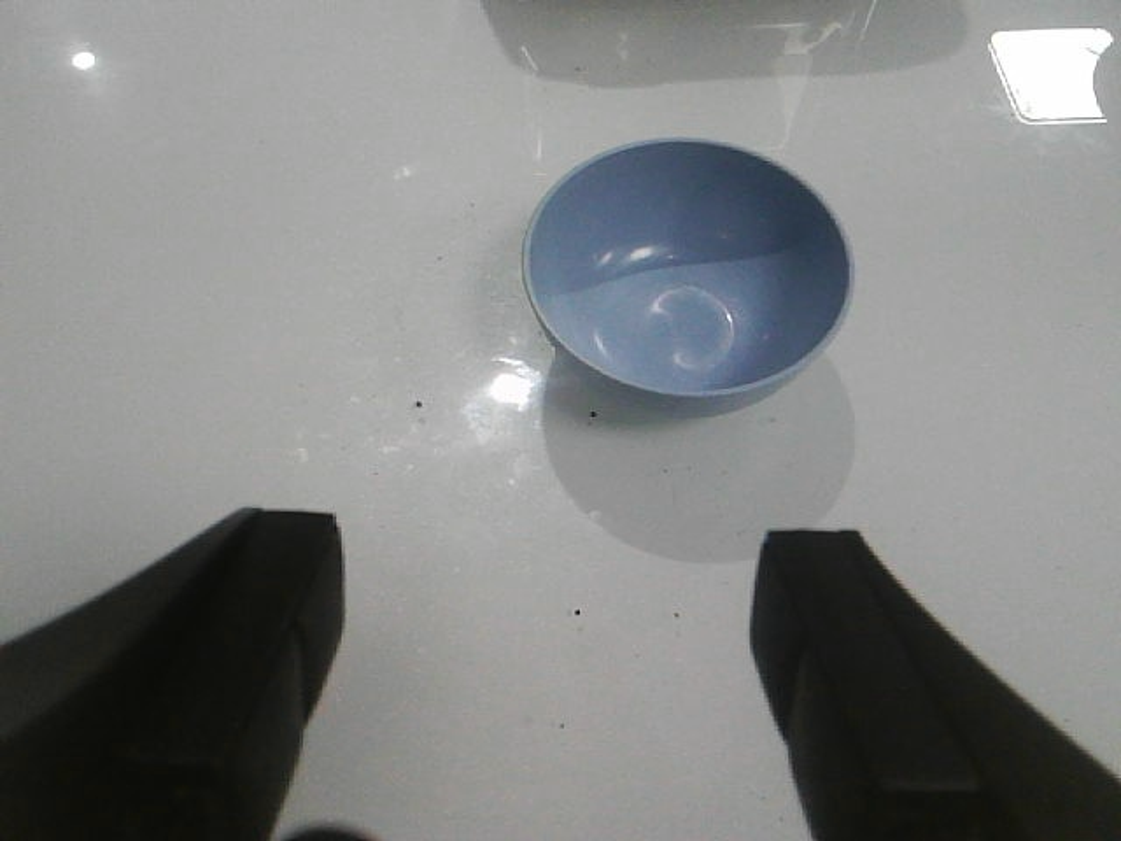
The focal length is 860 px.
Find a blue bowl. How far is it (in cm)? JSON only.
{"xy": [687, 267], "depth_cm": 41.5}
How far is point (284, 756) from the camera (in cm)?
8.9
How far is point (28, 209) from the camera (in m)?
0.450
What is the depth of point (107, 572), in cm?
34.8
